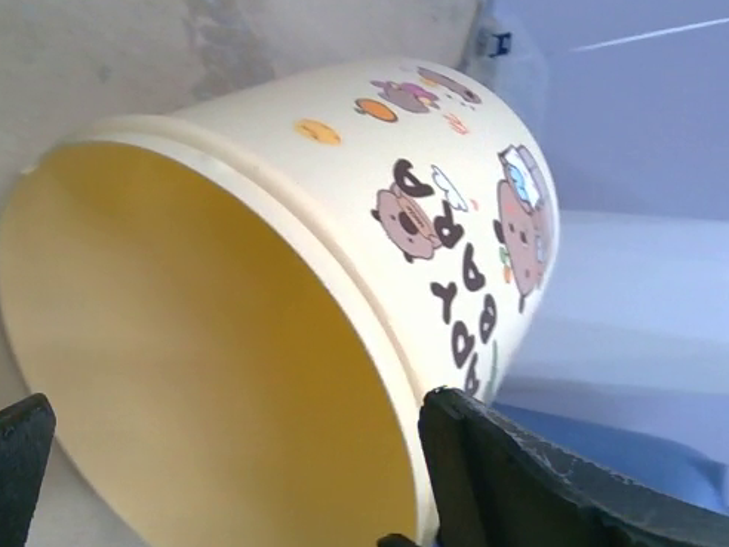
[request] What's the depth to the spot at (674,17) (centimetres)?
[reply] Approximately 83.7 centimetres.
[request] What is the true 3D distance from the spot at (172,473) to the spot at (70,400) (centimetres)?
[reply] They're about 6.8 centimetres apart.
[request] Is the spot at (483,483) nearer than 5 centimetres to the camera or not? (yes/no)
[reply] No.
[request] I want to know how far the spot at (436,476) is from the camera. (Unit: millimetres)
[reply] The spot at (436,476) sits about 140 millimetres away.
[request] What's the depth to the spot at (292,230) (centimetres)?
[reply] 19.5 centimetres from the camera.
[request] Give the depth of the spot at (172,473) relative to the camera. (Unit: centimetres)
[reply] Around 32.2 centimetres.
